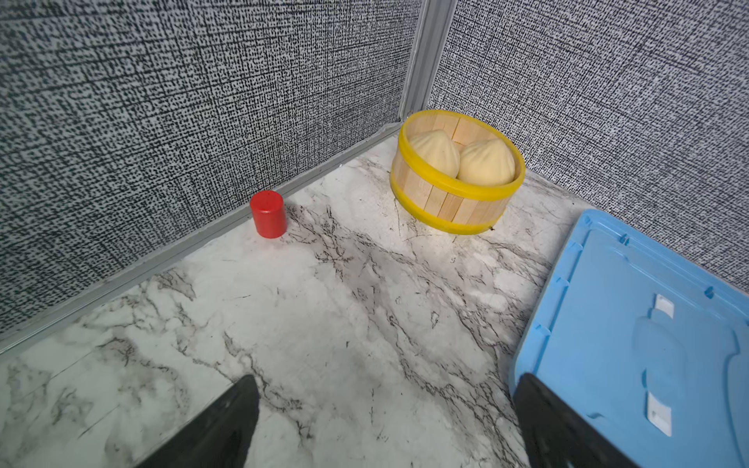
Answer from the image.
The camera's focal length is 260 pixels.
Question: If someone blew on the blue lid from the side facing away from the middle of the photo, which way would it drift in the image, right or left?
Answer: left

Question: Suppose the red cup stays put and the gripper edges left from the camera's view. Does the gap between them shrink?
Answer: yes

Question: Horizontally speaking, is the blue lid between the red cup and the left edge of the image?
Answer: no

